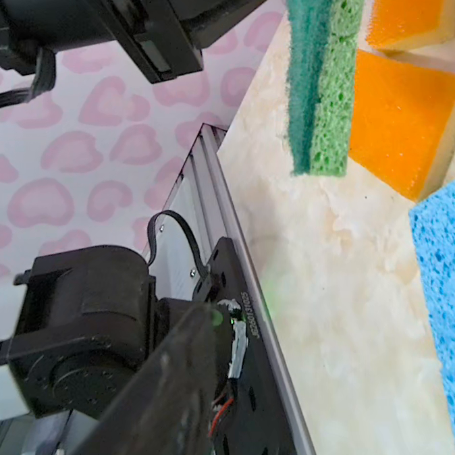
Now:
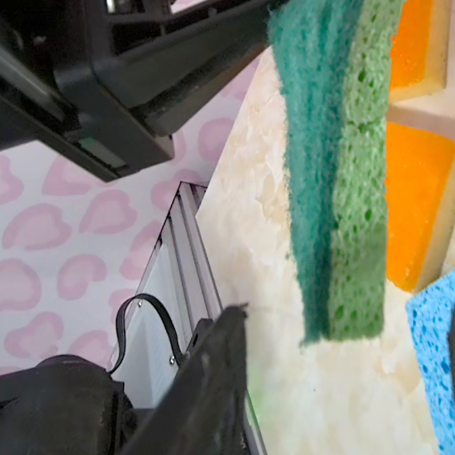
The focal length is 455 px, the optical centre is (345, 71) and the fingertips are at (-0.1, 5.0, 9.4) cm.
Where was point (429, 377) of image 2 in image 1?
[425, 266]
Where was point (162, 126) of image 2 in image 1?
[199, 40]
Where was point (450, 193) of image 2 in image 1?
[453, 122]
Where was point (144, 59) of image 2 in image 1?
out of view
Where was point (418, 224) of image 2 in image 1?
[423, 145]
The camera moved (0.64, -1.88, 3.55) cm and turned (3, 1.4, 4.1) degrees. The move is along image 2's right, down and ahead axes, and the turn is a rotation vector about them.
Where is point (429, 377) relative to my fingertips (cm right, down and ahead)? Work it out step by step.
In image 1: (425, 266)
Lens distortion: small
Corrected for the turn = (425, 266) rotated by (-3, -1.4, -4.1) degrees = (430, 288)
Disparity in y = 288 - 377 = -89 px
Pixels from centre = 288 - 71 = 217 px
Depth = (focal length * move down - pixels from centre * move ahead) / disparity = (455 * (-1.88) - 217 * 3.55) / (-89) = (-855.4 - 770.35) / (-89) = -1625.75 / (-89) = 18.3 cm
Right of the camera: about 3.4 cm
Down from the camera: about 11.6 cm
From the fingertips = (right, down, depth) - fingertips = (3.4, 11.6, 18.3) - (-0.1, 5.0, 9.4) = (3.5, 6.6, 8.9) cm
Between the fingers? no
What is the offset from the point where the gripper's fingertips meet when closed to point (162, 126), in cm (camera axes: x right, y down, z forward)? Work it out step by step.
In image 1: (199, 40)
Lens distortion: small, but non-square pixels can throw off triangulation
Estimated depth: about 15.0 cm
Right of the camera = (x - centre x) * depth / focal length = (162 - 345) * 15.0 / 455 = -6.0 cm
Down from the camera = (y - centre y) * depth / focal length = (126 - 71) * 15.0 / 455 = 1.8 cm
From the fingertips = (right, down, depth) - fingertips = (-6.0, 1.8, 15.0) - (-0.1, 5.0, 9.4) = (-5.9, -3.2, 5.6) cm
Between the fingers? no
